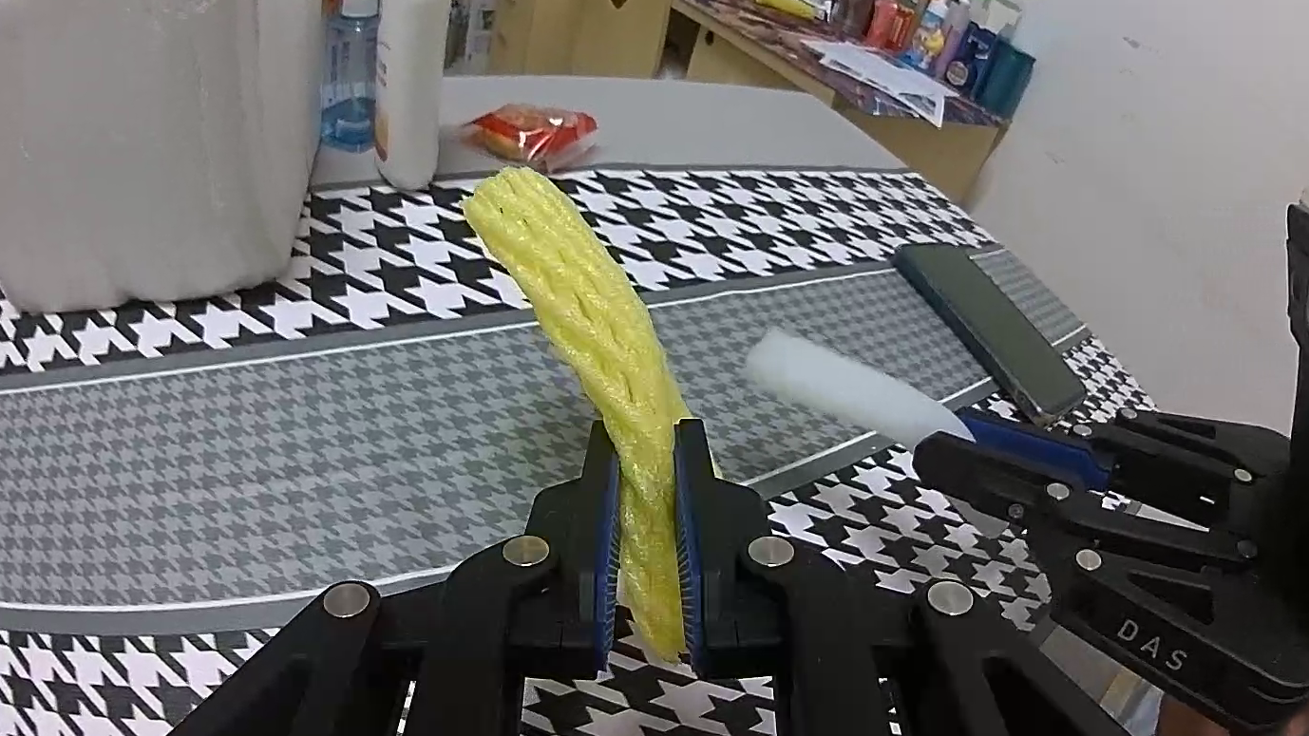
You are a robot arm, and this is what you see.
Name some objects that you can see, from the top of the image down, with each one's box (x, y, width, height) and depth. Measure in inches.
- white paper sheet: [803, 39, 153, 88]; 32.4 in
- red snack package: [464, 104, 134, 70]; 13.7 in
- dark green smartphone: [895, 244, 192, 182]; 11.8 in

